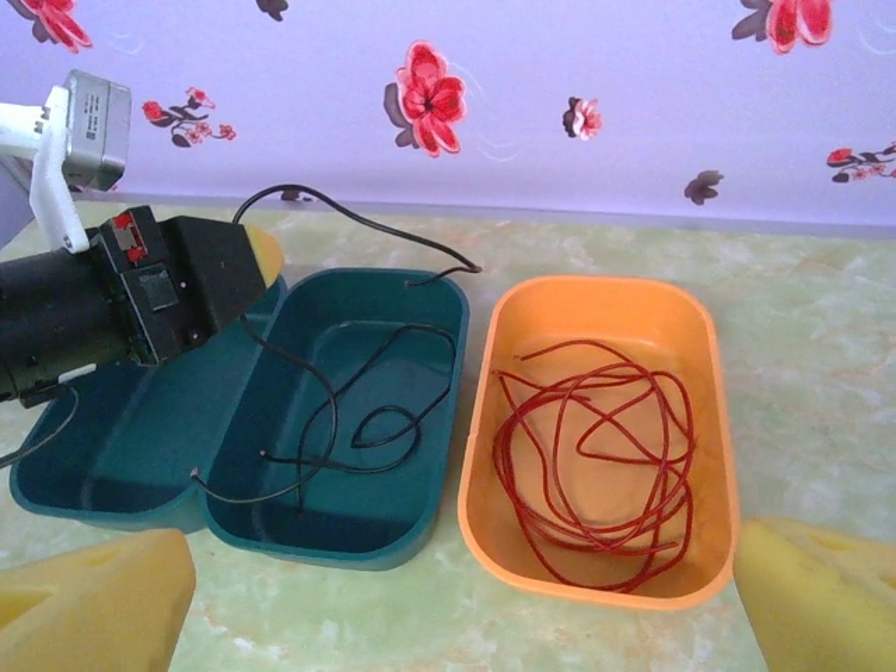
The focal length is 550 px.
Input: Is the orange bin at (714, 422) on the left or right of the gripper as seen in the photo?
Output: right
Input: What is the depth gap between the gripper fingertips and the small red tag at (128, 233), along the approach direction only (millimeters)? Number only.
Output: 157
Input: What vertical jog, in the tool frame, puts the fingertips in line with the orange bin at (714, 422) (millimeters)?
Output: down by 127
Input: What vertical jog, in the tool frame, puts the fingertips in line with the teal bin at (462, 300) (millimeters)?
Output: down by 86
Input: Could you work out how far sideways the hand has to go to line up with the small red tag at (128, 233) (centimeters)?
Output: left by 13.9
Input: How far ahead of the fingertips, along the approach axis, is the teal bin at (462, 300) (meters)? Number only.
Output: 0.345
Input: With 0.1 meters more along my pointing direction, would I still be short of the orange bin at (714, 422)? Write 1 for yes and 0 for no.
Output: 1
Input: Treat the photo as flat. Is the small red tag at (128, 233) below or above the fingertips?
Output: above
